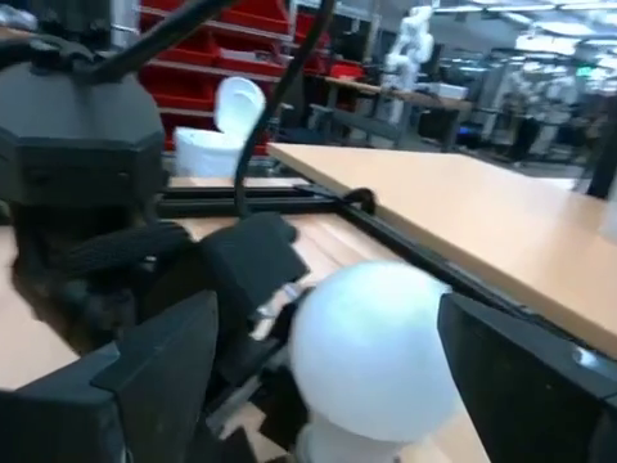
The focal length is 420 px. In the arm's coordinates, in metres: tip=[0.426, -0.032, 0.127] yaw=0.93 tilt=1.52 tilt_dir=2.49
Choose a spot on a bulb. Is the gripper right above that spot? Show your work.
Bulb: at (369, 364)
Where the gripper would land: (307, 393)
Error right in the picture ~ 0.017 m
Error up in the picture ~ 0.003 m
Picture right, in the arm's axes = (cos(yaw), sin(yaw)) = (cos(0.93), sin(0.93)) = (0.598, 0.802)
Picture up, in the arm's axes = (-sin(yaw), cos(yaw)) = (-0.802, 0.598)
Move = error right * picture right + error up * picture up = 0.017 * (0.598, 0.802) + 0.003 * (-0.802, 0.598) = (0.008, 0.015) m
Goal = tip + move = (0.426, -0.032) + (0.008, 0.015) = (0.434, -0.017) m
Length of the move = sqrt(0.008**2 + 0.015**2) = 0.017 m
Lined up (within 0.02 m)? 0.017 < 0.02, so yes
